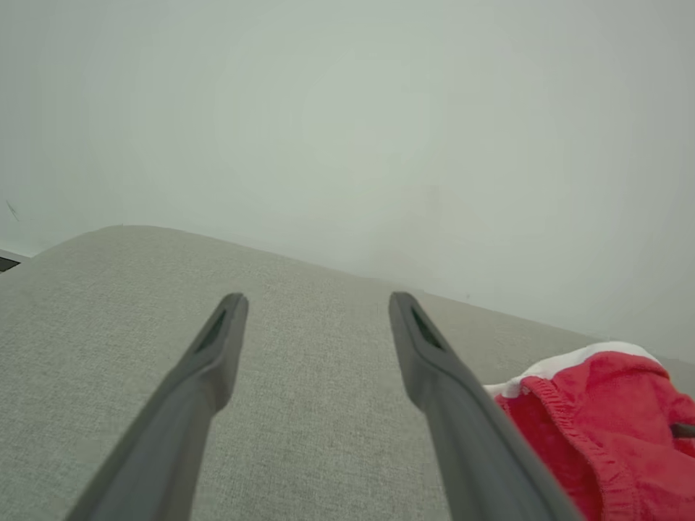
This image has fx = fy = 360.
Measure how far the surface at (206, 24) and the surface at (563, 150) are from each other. 63.8 centimeters
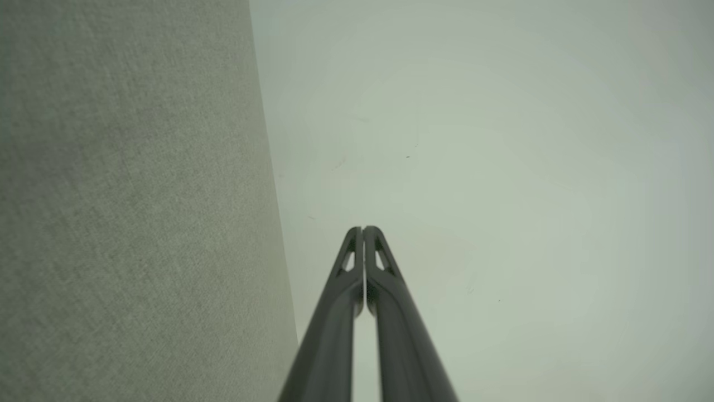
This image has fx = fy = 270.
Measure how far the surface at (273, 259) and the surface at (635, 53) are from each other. 75.2 centimeters
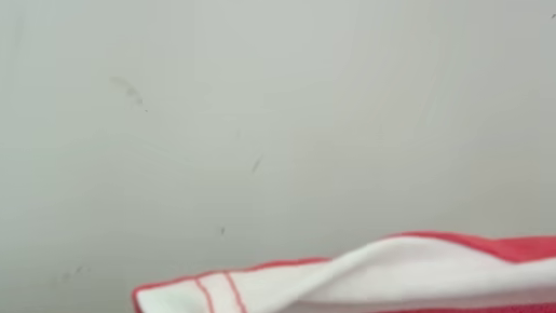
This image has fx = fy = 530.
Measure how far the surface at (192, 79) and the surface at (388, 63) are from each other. 21.4 centimeters
